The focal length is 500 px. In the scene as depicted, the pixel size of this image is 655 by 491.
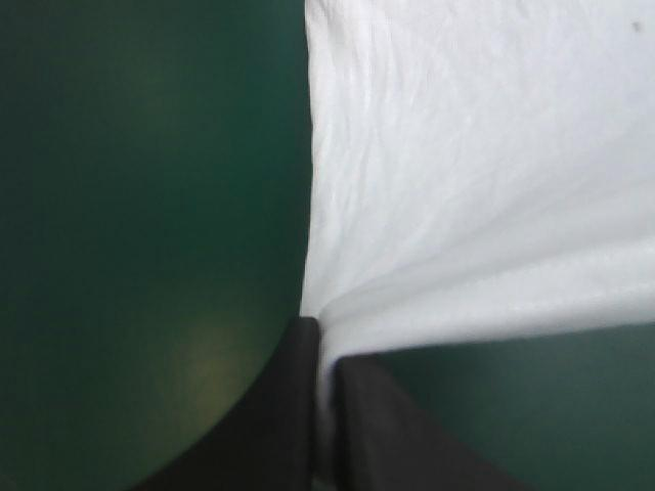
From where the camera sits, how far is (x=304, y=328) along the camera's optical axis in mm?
107

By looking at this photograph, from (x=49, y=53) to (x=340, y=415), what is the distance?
253mm

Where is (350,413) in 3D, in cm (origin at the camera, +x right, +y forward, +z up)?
(0.4, 7.8, -3.0)

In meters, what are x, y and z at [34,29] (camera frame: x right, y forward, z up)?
(-0.148, 0.263, 0.098)

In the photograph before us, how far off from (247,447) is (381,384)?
0.027 meters

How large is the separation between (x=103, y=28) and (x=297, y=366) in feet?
0.753

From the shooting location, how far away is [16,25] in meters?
0.265

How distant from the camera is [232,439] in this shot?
70mm

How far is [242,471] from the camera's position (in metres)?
0.062

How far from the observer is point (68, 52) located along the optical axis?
258mm

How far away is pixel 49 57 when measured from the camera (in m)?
0.259

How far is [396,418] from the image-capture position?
0.248 ft

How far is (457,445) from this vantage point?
69mm

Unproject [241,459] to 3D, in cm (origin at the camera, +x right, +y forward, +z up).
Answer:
(-1.0, 6.5, -3.0)

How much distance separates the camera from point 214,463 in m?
0.064
